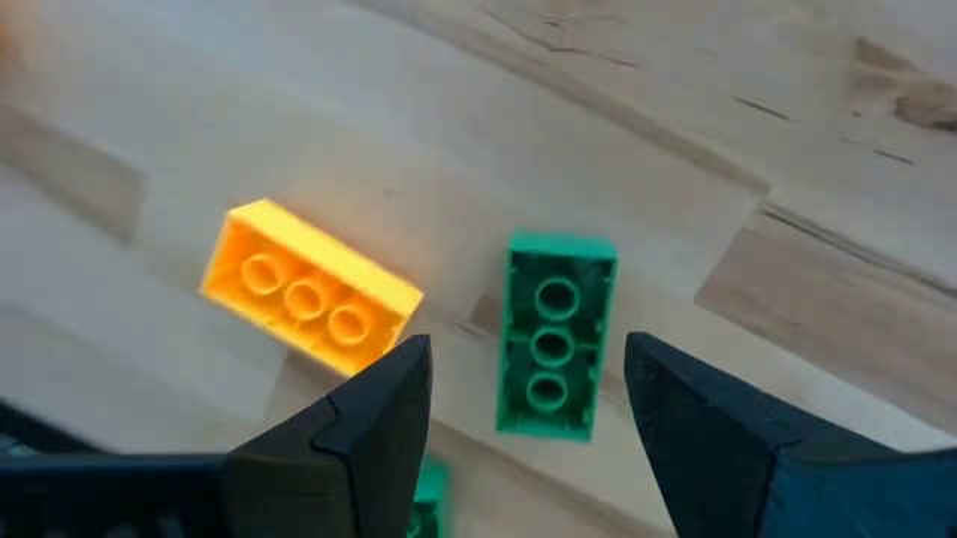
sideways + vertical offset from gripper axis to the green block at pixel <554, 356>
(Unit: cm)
right 1.0cm, then down 2.2cm

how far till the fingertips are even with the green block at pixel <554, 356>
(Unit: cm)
3.6cm

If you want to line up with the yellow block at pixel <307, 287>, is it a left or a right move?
left

